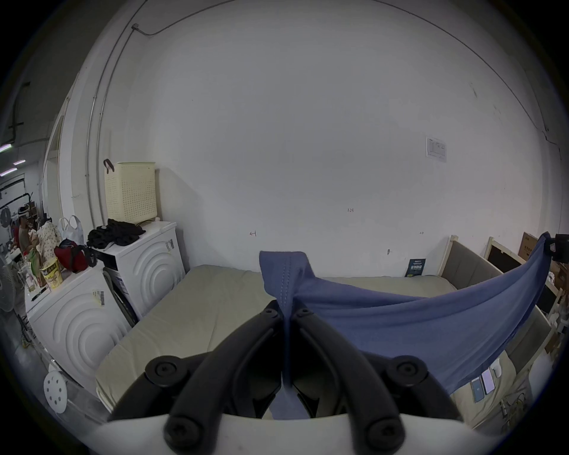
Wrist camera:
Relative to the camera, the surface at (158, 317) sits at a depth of 63.5 cm.
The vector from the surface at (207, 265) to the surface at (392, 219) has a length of 139.4 cm.
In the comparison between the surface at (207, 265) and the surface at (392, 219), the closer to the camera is the surface at (392, 219).
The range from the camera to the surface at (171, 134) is 101.2 cm.
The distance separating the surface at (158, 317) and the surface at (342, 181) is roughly 131.8 cm.
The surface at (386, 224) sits 102.3 cm from the camera.
